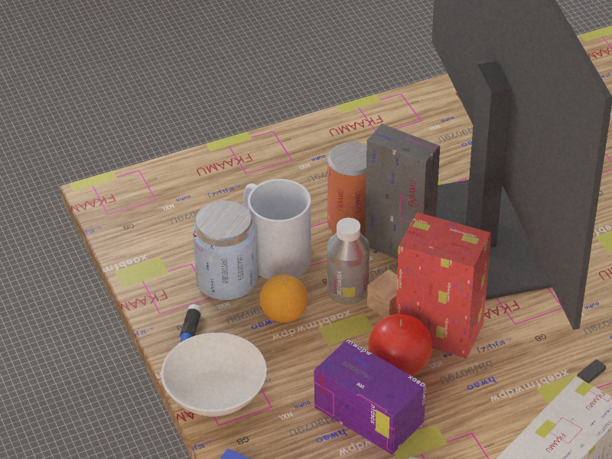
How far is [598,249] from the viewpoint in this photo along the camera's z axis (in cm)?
234.2

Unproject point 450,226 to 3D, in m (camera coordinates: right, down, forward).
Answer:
(0.176, -0.004, 2.142)

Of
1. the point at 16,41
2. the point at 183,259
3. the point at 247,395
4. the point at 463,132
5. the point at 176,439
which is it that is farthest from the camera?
the point at 16,41

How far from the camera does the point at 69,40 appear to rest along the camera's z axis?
12.087ft

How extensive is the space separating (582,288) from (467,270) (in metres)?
0.14

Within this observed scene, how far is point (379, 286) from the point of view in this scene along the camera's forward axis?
2.24 metres

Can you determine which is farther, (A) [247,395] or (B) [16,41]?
(B) [16,41]

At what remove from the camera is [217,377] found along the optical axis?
7.147 feet

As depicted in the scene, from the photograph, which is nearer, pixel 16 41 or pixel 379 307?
pixel 379 307

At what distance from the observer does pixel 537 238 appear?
215.3 cm

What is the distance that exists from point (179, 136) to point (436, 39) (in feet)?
3.60

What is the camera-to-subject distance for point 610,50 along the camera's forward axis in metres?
2.65

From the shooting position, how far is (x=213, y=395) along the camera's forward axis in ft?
7.08

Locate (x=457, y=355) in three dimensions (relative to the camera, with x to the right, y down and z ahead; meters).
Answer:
(0.189, 0.158, 2.204)

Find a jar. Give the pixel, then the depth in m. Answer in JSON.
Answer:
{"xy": [225, 250], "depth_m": 2.213}

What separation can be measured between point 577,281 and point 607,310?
245mm

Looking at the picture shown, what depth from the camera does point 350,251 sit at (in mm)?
2214

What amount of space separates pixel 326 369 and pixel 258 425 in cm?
11.1

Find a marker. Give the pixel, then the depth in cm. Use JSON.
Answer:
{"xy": [190, 322], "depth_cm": 222.8}
